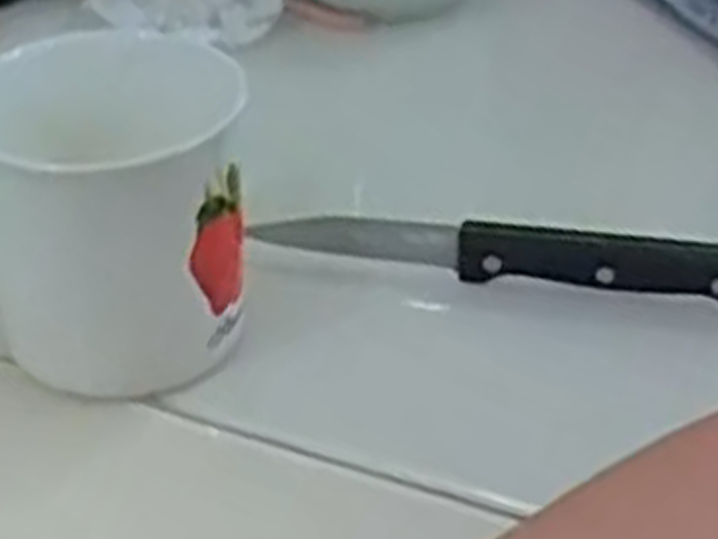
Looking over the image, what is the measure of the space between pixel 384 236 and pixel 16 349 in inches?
11.38

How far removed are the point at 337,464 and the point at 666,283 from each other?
0.126 meters

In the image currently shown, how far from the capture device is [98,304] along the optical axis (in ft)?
2.171

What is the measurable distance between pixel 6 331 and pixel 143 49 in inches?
11.52

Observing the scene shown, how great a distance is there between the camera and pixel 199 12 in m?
0.622

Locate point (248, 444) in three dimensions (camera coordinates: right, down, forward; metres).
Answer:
(-0.033, 0.051, 0.402)

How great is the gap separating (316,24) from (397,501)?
320mm

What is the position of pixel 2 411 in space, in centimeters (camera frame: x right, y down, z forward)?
(-11.3, 4.5, 43.2)

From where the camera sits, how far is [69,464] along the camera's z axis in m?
0.433

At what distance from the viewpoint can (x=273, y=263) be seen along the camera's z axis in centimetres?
45.8

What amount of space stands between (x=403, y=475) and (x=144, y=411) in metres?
0.083

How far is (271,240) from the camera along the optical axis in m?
0.463

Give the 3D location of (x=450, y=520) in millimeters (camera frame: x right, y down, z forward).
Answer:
(25, 70, 381)

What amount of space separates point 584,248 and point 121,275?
0.275 metres

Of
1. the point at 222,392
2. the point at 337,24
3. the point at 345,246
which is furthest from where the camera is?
the point at 337,24

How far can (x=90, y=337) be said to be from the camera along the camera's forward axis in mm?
674

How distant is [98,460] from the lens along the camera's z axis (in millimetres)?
428

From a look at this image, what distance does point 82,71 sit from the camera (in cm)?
42.7

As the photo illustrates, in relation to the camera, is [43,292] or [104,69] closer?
[104,69]

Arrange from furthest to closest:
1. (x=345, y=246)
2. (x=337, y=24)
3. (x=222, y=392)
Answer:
(x=337, y=24), (x=345, y=246), (x=222, y=392)

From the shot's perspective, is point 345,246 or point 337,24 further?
point 337,24

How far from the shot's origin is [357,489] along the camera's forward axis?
15.38 inches
